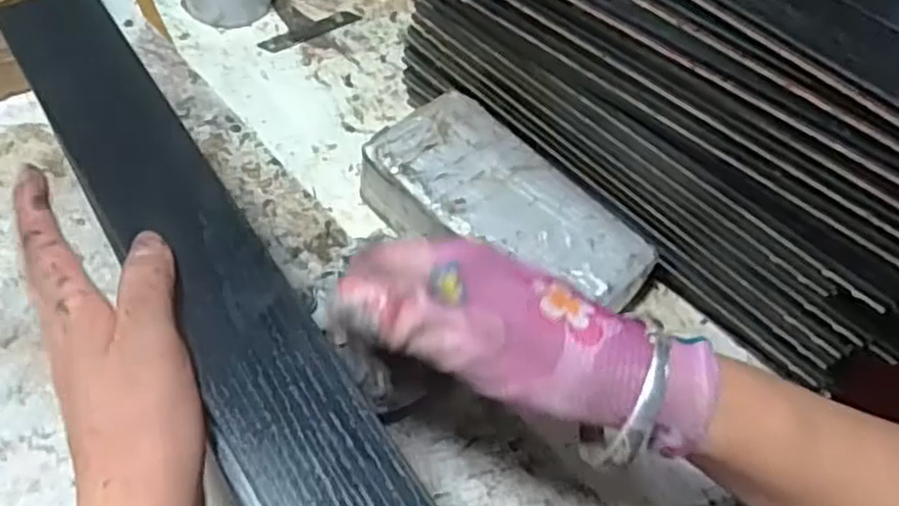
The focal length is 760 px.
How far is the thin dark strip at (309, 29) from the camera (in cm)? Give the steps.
Edges: (260, 49), (358, 14)
Physical span ~ 9.6 cm
Span in pixels = sqrt((358 - 260)**2 + (49 - 14)**2) = 104 px
Depth = focal length * physical span / span in pixels = 760 * 9.6 / 104 = 70.2 cm
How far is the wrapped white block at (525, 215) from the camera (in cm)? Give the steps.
Edges: (391, 125), (621, 310)
Physical span ~ 21.6 cm
Span in pixels = sqrt((621 - 391)**2 + (310 - 125)**2) = 295 px
Depth = focal length * physical span / span in pixels = 760 * 21.6 / 295 = 55.6 cm
